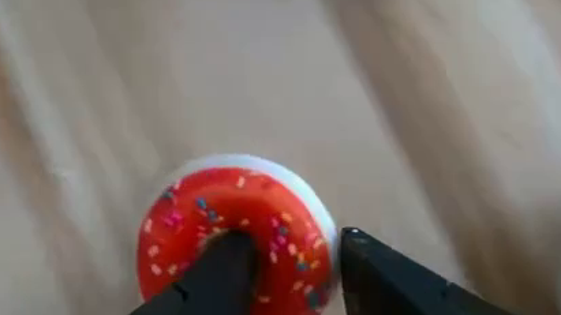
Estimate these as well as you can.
Prompt: Does the small red-iced donut at (202, 212) sit beyond the 20 cm mark from the camera?
a. Yes b. No
Response: b. No

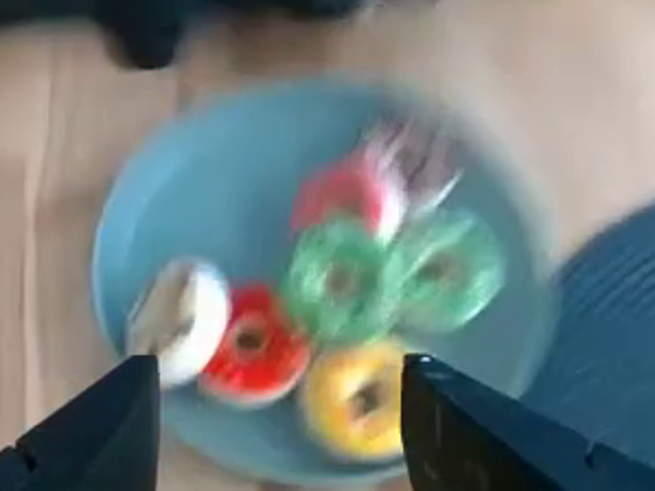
Prompt: Does the blue plate at (165, 215) sit beyond the 10 cm mark from the camera?
a. No b. Yes
Response: b. Yes

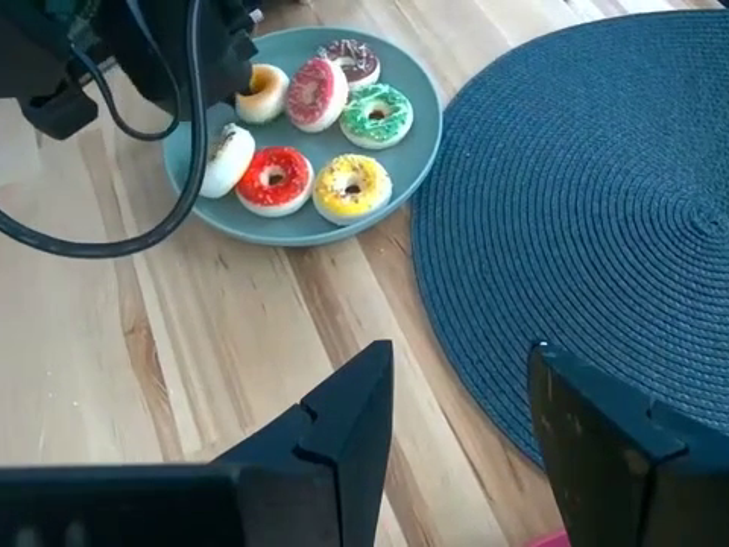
Prompt: Does the round dark woven mat at (684, 228) sit beyond the 10 cm mark from the camera?
a. Yes b. No
Response: a. Yes

